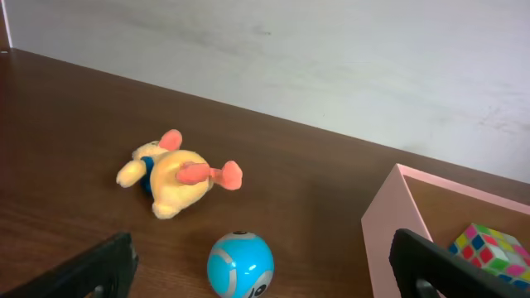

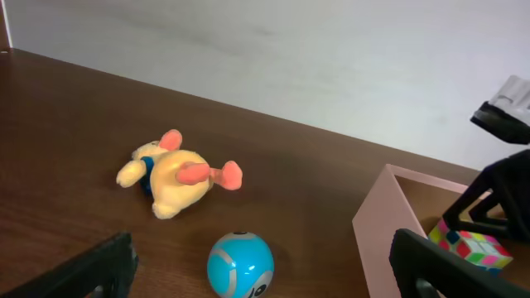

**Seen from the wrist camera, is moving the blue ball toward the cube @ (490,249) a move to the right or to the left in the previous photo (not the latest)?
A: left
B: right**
B

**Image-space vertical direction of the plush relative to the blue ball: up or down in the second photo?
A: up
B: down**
A

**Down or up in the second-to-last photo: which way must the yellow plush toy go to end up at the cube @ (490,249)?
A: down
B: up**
A

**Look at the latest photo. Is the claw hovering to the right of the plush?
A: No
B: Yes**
B

